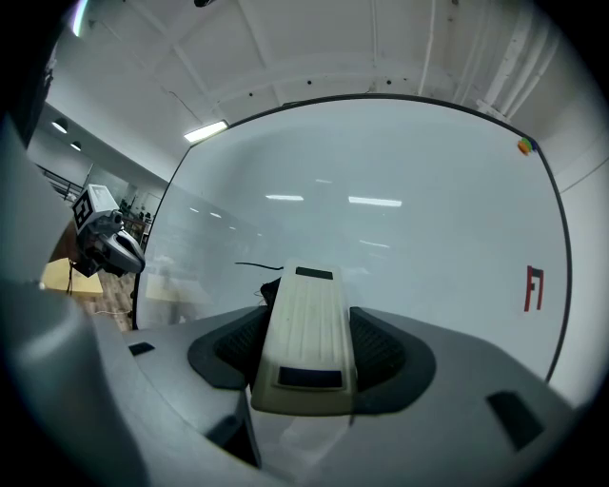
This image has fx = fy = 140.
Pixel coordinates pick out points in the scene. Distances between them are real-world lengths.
Pixel (439, 213) lies at a distance from pixel (238, 114) of about 369 cm.
Between pixel (351, 361) and pixel (337, 282), the one closer to the camera is pixel (351, 361).
Between pixel (238, 114) and pixel (288, 335), the nearer to the camera turns out to be pixel (288, 335).
Weighing pixel (189, 200) against pixel (439, 213) for camera distance, the nearer is pixel (439, 213).
The distance between the lens and pixel (333, 123) is 22 cm.
Taking depth into account, pixel (337, 282) and pixel (333, 123) are 27 cm apart.
